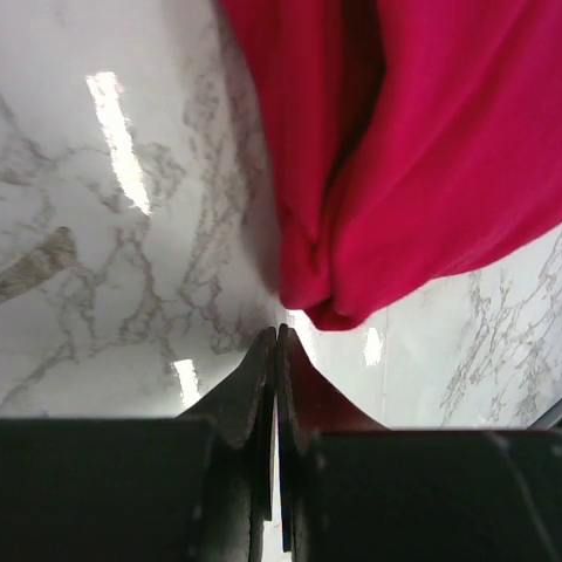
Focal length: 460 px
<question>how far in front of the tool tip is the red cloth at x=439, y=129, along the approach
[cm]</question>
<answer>The approach depth from the fingertips to the red cloth at x=439, y=129 is about 1.1 cm.</answer>
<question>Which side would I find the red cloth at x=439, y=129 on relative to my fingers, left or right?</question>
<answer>The red cloth at x=439, y=129 lies to the gripper's right.</answer>
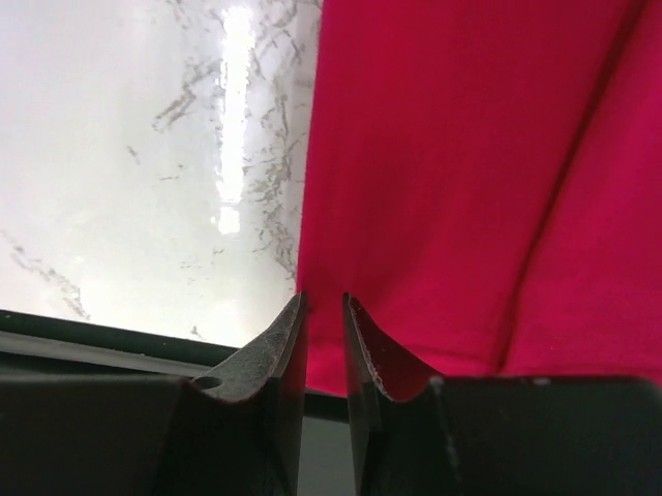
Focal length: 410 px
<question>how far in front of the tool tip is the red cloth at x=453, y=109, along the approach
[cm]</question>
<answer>The approach depth from the fingertips to the red cloth at x=453, y=109 is about 3.5 cm.</answer>
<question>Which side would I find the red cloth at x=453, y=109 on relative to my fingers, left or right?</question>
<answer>The red cloth at x=453, y=109 lies to the gripper's right.</answer>
